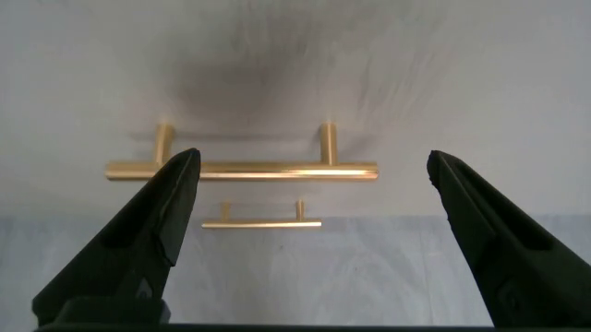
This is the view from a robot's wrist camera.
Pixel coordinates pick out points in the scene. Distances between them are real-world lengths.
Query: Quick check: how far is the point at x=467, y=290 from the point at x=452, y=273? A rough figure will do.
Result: 4 centimetres
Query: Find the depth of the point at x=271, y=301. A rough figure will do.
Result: 53 centimetres
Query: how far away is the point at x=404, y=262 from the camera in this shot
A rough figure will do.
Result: 55 centimetres
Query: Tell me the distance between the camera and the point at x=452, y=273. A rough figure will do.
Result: 55 centimetres
